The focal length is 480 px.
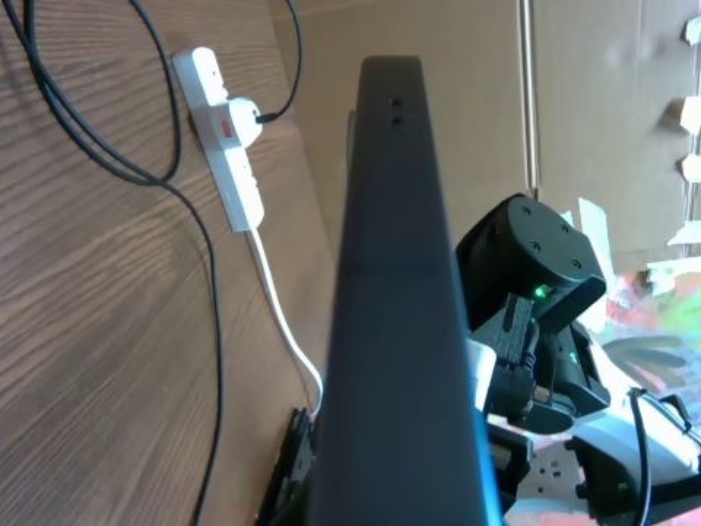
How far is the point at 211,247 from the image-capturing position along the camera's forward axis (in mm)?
535

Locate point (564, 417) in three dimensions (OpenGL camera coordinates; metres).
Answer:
(0.132, -0.095, -0.280)

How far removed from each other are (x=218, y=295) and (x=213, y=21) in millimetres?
354

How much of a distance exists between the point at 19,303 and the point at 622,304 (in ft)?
3.576

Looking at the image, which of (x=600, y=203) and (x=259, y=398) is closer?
(x=259, y=398)

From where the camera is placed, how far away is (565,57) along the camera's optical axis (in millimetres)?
803

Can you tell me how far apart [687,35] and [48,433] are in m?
1.016

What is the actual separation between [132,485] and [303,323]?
1.431 ft

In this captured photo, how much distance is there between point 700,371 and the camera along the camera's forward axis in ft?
3.533

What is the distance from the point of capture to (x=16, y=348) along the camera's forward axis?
0.297 m

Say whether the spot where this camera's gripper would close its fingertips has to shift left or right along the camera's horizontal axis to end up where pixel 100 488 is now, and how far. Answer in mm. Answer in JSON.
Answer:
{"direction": "left", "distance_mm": 180}

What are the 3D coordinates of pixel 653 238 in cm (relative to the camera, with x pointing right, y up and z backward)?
(63.8, 5.1, -93.9)

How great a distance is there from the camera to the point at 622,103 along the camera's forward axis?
0.825 meters

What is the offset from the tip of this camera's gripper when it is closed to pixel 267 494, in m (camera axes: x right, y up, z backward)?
(-0.106, -0.245, -0.486)

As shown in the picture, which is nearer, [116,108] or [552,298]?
[552,298]

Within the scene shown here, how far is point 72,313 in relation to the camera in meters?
0.340

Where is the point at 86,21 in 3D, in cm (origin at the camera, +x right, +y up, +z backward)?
(-20.7, 19.1, -39.4)

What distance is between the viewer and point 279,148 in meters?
0.800

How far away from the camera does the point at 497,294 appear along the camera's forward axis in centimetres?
23.9

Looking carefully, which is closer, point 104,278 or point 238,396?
point 104,278

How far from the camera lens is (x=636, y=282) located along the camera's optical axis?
992mm

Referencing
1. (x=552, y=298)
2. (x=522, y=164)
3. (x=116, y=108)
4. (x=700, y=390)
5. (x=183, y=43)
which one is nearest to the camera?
(x=552, y=298)

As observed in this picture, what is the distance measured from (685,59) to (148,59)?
0.856 meters

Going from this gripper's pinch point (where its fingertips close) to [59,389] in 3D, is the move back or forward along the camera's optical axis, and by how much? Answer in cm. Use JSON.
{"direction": "forward", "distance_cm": 22.7}

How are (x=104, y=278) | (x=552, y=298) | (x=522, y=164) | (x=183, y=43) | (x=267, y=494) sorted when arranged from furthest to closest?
(x=522, y=164) → (x=267, y=494) → (x=183, y=43) → (x=104, y=278) → (x=552, y=298)

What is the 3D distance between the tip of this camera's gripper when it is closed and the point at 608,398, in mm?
271

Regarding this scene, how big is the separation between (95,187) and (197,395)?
212mm
